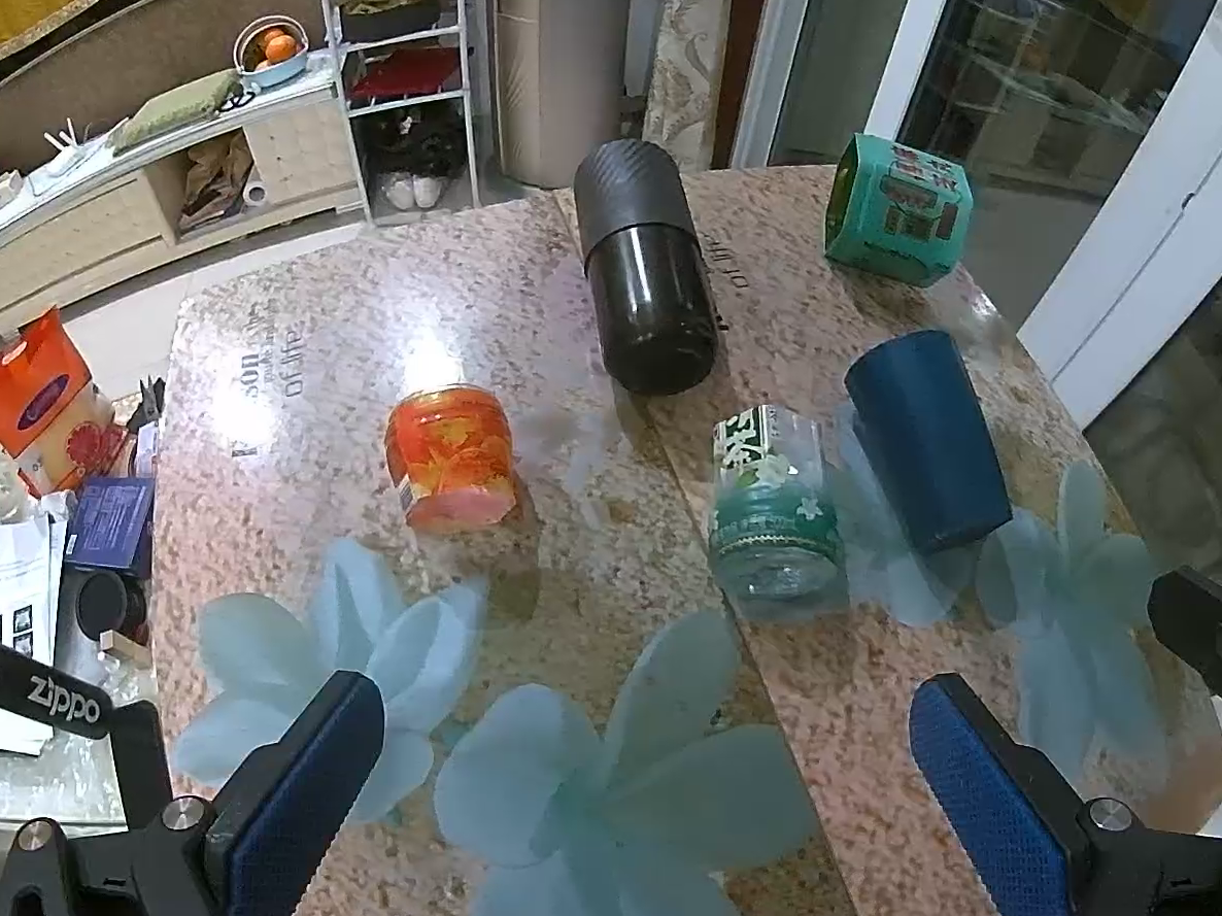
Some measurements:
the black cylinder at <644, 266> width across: 6.9 cm
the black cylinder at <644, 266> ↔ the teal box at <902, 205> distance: 20.0 cm
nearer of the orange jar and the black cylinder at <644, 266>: the orange jar
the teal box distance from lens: 39.0 cm
